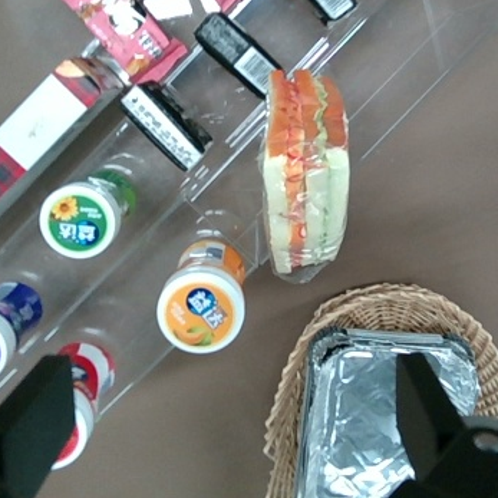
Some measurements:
Suppose the sandwich is centered in the frame; which way should the camera turn to center the orange-lidded cup instead, left or right? Format: JSON Answer: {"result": "left"}
For a viewer looking at a mirror reflection of this photo, which item sits on the left-hand side, the sandwich or the orange-lidded cup? Format: JSON Answer: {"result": "the sandwich"}
If the items were numbered upward starting from the bottom of the picture, which of the sandwich or the orange-lidded cup gets the smaller number? Format: JSON Answer: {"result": "the orange-lidded cup"}
With col = int(2 * x / width), which index would the wicker basket at pixel (385, 319) get, column 1 or column 0? Format: JSON Answer: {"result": "column 1"}
On which side should I place a label so it stays clear of the wicker basket at pixel (385, 319), left or right? Format: JSON Answer: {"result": "left"}
